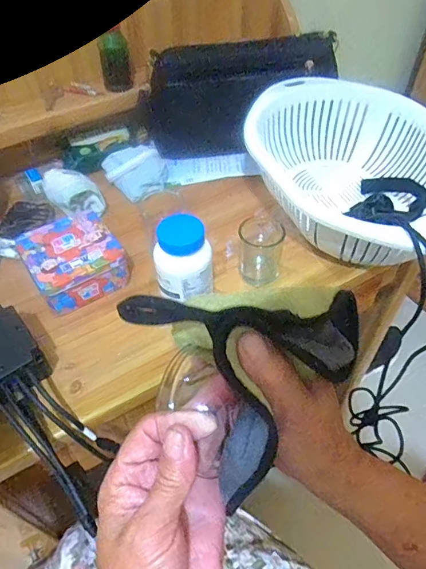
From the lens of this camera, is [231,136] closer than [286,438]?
No

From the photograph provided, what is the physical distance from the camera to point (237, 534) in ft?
1.636

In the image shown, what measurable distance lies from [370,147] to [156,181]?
0.313m

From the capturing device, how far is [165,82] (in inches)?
23.93

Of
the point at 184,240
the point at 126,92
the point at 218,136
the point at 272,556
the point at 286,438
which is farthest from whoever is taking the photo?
the point at 218,136

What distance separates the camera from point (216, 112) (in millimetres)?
650

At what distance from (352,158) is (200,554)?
56.2 cm

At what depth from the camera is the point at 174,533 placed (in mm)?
232

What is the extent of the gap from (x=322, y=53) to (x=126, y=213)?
14.12 inches

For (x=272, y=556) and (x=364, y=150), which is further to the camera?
(x=364, y=150)

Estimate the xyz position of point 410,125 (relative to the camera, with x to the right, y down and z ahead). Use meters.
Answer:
(0.265, -0.212, 0.574)

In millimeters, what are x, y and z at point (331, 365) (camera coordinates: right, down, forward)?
(69, 47, 250)

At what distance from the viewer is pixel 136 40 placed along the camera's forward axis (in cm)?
64.6

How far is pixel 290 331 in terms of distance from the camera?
24.6 centimetres

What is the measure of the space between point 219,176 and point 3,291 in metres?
0.343

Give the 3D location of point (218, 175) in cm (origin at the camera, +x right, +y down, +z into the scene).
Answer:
(0.8, -16.6, 65.6)

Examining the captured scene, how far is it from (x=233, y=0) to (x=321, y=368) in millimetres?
663

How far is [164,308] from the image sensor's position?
234mm

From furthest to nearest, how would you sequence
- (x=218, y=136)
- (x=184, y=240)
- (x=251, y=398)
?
(x=218, y=136) → (x=184, y=240) → (x=251, y=398)

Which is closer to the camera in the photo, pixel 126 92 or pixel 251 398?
pixel 251 398

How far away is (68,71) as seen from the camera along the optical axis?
62.0 centimetres

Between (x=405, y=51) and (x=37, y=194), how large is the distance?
0.870 meters

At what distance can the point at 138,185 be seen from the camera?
61.2 cm
